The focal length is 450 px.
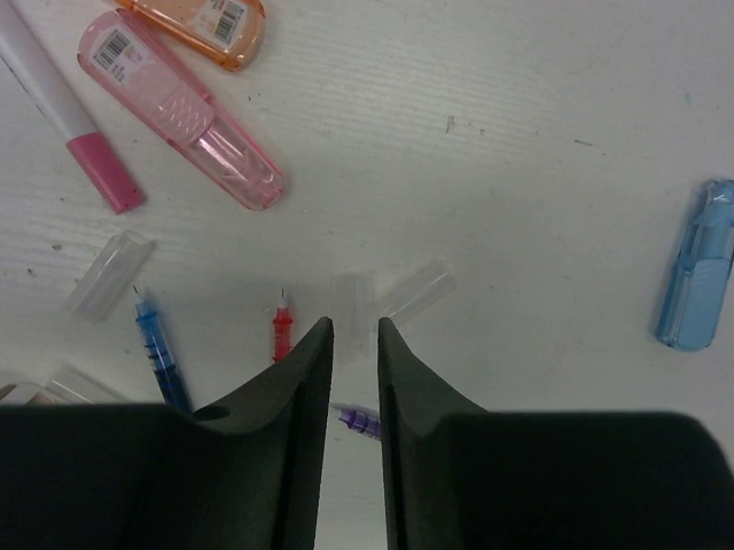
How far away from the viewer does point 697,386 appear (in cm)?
24.6

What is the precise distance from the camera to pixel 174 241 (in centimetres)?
18.7

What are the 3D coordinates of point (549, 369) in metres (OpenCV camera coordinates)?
(0.091, 0.047, 0.229)

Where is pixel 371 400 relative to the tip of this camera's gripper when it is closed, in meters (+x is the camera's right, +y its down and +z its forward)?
(0.007, 0.036, 0.072)

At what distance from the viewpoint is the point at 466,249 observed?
20.6 cm

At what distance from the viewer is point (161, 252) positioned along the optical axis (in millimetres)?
188

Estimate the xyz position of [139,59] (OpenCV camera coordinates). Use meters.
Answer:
(-0.083, -0.078, 0.157)

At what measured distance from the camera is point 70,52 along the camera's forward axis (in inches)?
6.46

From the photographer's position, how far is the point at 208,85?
0.172 m

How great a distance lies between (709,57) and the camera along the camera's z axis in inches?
7.79

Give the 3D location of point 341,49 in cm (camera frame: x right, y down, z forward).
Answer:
(-1.3, -9.1, 17.7)

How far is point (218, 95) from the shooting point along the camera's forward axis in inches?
6.86

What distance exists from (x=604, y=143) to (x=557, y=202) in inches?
1.30

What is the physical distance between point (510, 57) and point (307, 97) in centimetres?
8.7

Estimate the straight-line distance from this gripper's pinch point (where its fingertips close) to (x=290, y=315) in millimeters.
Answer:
62

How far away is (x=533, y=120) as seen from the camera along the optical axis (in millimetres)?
195

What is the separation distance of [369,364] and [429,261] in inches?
2.24

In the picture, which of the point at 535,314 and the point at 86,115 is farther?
the point at 535,314

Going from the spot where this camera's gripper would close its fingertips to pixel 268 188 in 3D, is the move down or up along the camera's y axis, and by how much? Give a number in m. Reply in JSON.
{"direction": "up", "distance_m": 0.060}

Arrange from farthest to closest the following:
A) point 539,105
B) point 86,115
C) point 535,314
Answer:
point 535,314
point 539,105
point 86,115

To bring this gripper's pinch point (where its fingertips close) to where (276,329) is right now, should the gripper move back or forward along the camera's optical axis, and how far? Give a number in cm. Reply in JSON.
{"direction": "forward", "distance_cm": 5.4}

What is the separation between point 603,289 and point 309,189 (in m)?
0.152

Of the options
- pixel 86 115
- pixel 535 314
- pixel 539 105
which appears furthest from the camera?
pixel 535 314

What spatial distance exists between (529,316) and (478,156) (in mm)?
82

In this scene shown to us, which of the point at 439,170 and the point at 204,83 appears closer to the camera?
the point at 204,83

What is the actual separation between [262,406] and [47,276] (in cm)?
15.6

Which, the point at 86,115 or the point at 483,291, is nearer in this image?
the point at 86,115
